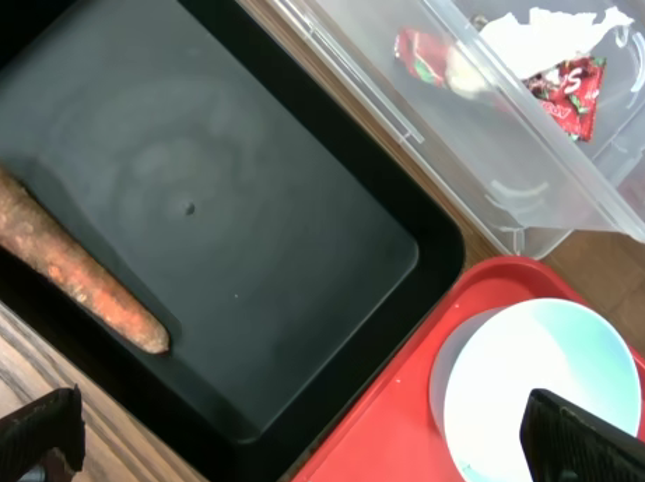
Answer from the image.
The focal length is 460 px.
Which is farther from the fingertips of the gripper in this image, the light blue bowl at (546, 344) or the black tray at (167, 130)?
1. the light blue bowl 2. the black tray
1. the light blue bowl
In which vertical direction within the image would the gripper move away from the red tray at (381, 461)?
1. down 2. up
2. up
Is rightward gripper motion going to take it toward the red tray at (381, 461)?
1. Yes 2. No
1. Yes
